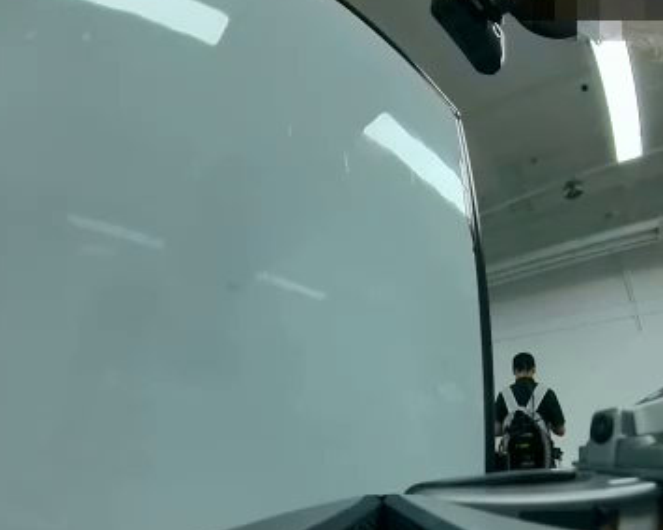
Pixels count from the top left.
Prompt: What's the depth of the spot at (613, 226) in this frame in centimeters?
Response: 188.3

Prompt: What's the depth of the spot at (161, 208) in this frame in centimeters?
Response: 13.7

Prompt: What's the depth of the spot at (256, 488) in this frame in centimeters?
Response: 11.1

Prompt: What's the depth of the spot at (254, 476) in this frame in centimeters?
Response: 11.3

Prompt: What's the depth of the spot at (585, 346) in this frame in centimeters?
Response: 158.2

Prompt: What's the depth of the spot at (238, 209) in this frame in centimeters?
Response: 16.0

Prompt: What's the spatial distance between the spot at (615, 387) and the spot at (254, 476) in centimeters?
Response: 245.9

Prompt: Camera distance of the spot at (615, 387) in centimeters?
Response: 128.8

